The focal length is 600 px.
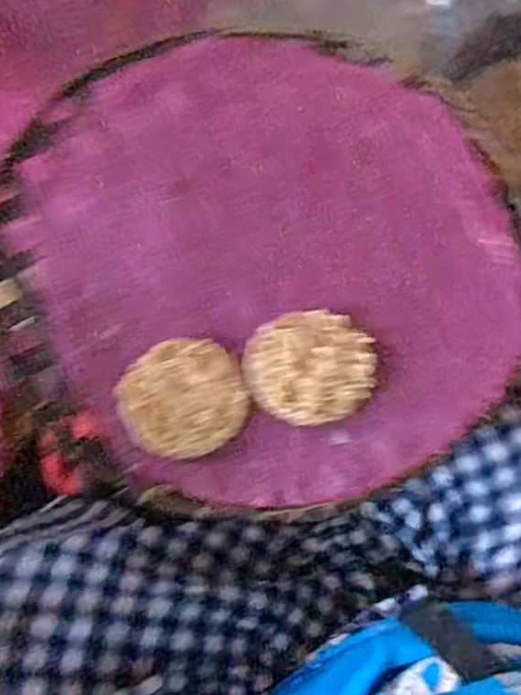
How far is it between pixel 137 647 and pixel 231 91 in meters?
0.41

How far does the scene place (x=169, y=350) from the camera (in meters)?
0.39

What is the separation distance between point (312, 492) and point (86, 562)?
16.0 centimetres

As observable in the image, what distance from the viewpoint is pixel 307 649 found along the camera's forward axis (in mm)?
422

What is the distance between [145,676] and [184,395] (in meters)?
0.17

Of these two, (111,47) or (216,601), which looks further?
(111,47)

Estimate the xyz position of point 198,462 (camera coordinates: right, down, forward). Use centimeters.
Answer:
(-3.9, 7.2, 37.4)

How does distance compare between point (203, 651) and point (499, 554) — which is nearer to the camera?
point (203, 651)

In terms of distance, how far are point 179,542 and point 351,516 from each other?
140 millimetres

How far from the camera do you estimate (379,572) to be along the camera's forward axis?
465mm

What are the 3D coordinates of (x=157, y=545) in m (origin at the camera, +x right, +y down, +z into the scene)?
(-0.072, 0.139, 0.422)

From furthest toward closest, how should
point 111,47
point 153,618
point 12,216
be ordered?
point 111,47 > point 12,216 > point 153,618

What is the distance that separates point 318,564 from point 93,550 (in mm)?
166

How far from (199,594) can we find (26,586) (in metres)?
0.11

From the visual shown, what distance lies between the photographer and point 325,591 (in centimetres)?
44.8

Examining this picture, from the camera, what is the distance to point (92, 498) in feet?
1.67

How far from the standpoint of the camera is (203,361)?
39.4cm

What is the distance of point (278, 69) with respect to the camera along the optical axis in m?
0.49

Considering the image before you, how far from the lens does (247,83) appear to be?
0.49 metres

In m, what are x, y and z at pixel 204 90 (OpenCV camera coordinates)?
(-0.044, -0.205, 0.484)

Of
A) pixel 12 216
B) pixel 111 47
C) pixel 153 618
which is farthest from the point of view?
pixel 111 47

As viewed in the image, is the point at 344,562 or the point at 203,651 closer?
the point at 203,651

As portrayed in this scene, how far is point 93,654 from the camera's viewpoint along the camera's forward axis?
1.201 ft
